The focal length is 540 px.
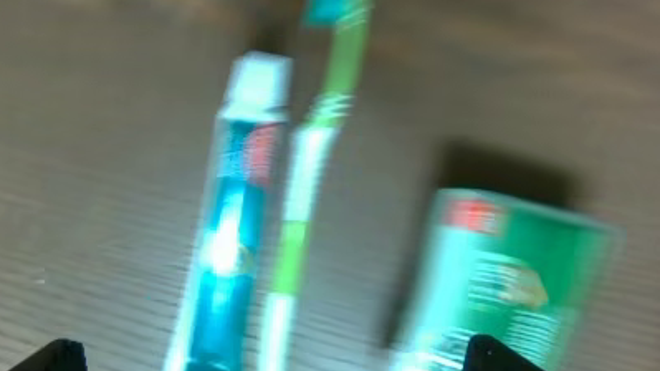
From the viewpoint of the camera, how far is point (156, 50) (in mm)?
200

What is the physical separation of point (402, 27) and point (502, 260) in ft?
0.296

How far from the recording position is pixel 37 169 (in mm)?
207

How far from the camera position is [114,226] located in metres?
0.213

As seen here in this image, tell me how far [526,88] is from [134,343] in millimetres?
188

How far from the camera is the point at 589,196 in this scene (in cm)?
21.7

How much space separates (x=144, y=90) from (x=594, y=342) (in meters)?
0.205

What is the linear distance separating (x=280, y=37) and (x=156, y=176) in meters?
0.073

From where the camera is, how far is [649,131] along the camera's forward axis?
0.213 m

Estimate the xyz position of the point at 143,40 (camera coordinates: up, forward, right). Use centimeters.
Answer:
(5.6, 19.9, -7.2)

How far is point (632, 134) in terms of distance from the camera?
21.3 cm

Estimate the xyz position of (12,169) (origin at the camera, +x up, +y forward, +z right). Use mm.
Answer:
(6, 206, -131)

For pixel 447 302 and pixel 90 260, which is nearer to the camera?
pixel 447 302

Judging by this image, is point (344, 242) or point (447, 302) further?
point (344, 242)

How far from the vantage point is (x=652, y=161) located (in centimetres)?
21.5

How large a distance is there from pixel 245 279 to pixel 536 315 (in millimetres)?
103

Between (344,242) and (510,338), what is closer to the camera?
(510,338)

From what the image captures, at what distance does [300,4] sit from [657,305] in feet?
0.594

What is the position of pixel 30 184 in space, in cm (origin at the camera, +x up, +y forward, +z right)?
(0.0, 20.8, -12.4)

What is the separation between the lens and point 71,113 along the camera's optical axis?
20.3 centimetres

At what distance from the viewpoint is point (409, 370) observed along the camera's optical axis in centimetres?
20.3
